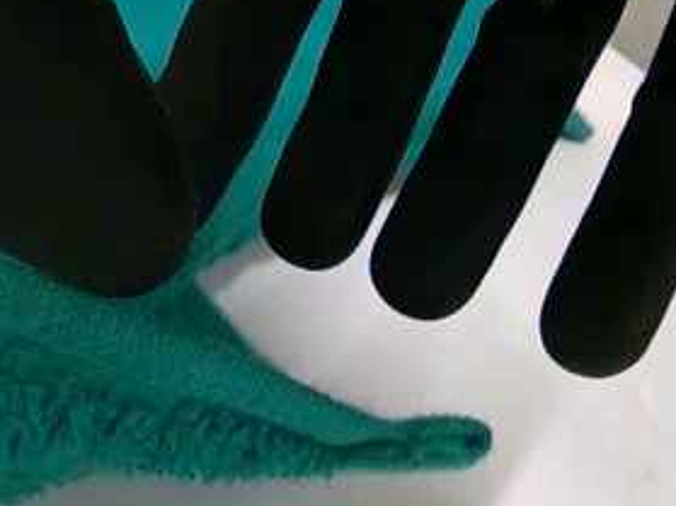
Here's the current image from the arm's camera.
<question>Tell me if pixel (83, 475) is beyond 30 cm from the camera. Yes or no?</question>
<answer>no</answer>
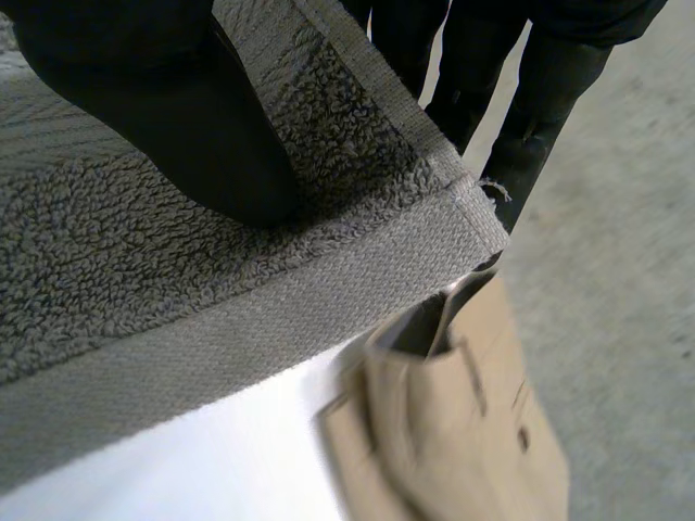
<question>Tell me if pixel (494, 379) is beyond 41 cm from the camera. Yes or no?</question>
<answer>no</answer>
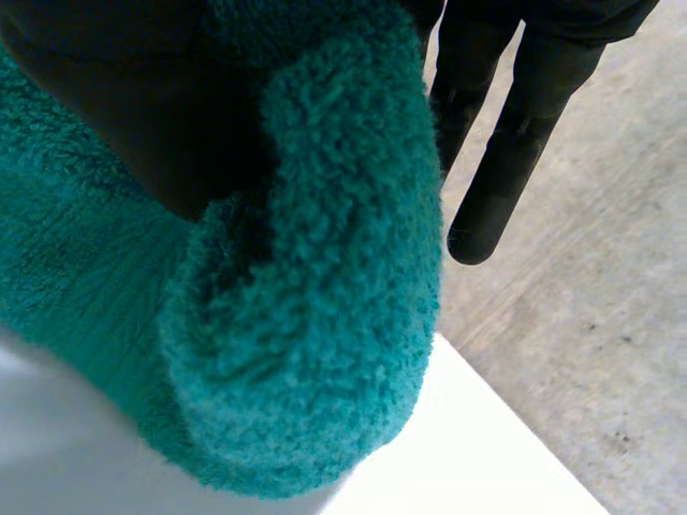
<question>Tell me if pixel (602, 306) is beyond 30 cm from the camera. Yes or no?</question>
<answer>yes</answer>
